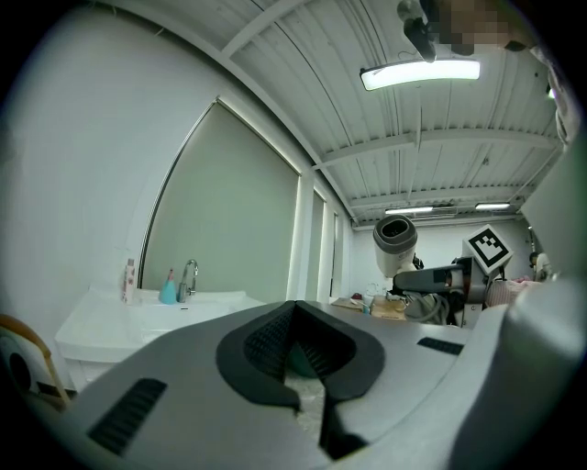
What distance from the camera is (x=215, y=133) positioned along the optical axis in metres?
1.020

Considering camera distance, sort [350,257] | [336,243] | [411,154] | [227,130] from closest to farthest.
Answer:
[227,130], [411,154], [336,243], [350,257]

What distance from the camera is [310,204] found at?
80.06 inches

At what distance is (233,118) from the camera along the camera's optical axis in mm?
1151

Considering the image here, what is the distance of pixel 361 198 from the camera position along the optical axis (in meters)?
3.044

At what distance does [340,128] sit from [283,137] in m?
0.768

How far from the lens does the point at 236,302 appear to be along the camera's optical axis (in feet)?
2.980

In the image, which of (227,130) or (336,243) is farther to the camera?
(336,243)

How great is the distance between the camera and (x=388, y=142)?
55.61 inches

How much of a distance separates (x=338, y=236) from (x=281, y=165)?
2087mm

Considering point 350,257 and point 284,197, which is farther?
point 350,257

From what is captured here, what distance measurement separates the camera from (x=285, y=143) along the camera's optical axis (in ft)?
5.215

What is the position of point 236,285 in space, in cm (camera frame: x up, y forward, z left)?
(-46.3, 118.5, 53.1)

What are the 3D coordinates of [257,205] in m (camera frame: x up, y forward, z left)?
(0.330, 1.438, 0.390)

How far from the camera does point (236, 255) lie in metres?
1.211

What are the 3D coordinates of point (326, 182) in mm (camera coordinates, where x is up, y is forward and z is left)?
(1030, 2515, -620)

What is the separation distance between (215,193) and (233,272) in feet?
2.336

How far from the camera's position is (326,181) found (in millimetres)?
2515

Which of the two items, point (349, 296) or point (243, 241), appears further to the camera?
point (349, 296)

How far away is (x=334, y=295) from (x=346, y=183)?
2448 mm

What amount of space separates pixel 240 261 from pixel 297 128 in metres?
1.671

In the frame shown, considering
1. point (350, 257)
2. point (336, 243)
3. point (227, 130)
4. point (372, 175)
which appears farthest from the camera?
point (350, 257)

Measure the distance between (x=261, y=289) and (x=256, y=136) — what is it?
178.4 centimetres
